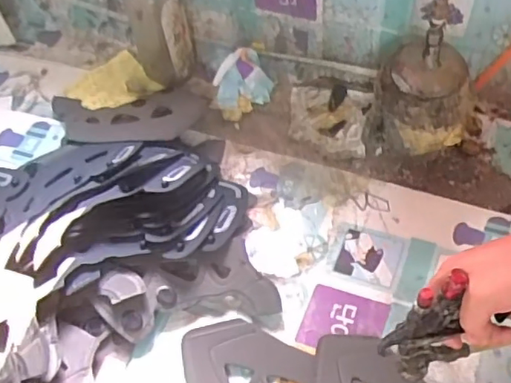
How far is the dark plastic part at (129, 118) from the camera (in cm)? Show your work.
Edge pixels: (53, 116), (207, 105)
Actual size ~ 20.3 cm
Apparent size = sqrt((207 - 53)**2 + (116 - 105)**2) = 154 px
Focal length ~ 560 px
Distance = focal length * actual size / apparent size = 560 * 20.3 / 154 = 73.8 cm
